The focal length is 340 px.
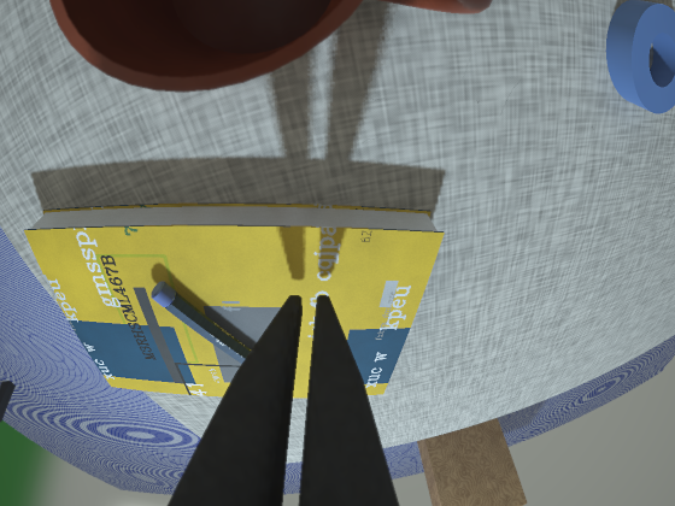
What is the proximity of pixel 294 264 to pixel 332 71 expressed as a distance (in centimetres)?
8.7

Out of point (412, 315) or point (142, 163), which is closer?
point (142, 163)

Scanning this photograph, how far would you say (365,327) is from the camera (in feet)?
0.614

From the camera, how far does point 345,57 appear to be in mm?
120

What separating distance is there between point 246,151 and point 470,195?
113 mm

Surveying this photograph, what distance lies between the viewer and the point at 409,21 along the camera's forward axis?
11.2cm

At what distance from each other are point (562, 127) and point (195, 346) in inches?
9.54

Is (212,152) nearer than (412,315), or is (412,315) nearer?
(212,152)

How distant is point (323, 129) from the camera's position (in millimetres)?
138

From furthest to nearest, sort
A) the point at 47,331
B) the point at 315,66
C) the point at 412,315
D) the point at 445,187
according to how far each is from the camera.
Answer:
1. the point at 47,331
2. the point at 412,315
3. the point at 445,187
4. the point at 315,66

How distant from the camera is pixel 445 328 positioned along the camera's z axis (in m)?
0.231

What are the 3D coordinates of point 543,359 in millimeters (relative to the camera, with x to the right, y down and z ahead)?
(211, 107, 288)

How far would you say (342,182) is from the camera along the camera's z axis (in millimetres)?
155

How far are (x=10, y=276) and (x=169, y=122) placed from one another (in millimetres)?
1902

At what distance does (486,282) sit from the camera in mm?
207

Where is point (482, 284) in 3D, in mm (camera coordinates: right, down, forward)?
(96, 20, 208)

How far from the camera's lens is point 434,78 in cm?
12.8

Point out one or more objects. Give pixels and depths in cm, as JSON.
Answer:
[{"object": "book", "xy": [233, 283], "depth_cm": 15.8}, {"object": "pencil", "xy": [199, 322], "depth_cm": 16.0}]
